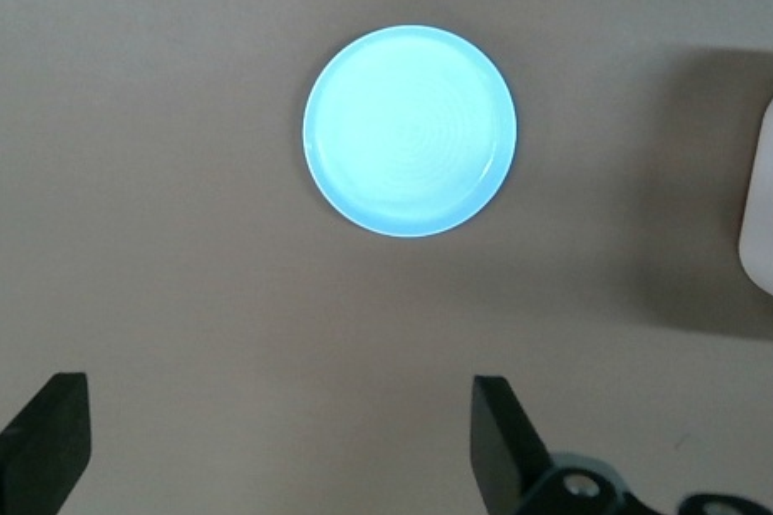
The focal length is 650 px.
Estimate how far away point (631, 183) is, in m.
0.584
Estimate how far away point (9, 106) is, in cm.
60.4
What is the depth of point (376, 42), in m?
0.570
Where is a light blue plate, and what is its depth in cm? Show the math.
Position in the image: (409, 116)
Endpoints: (304, 130), (515, 130)
Apparent size = 515 - 304 = 211 px
True size: about 18.5 cm
Distance = focal length * true size / apparent size = 650 * 18.5 / 211 = 57.0 cm
